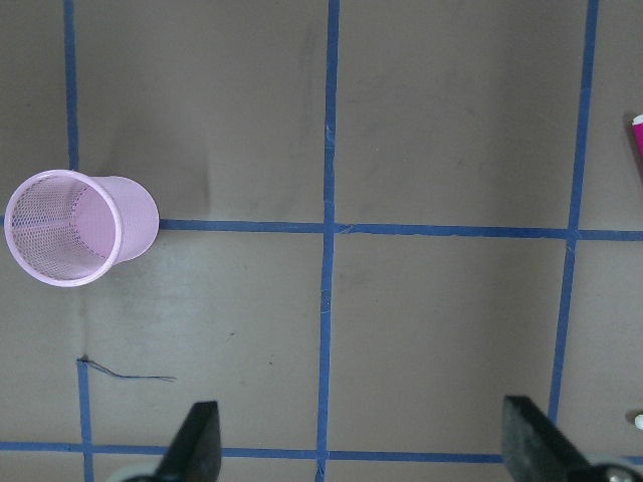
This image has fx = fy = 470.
Tell me how far it is between point [425, 389] and the cup at [75, 226]. -> 382mm.
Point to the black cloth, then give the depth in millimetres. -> Not visible.
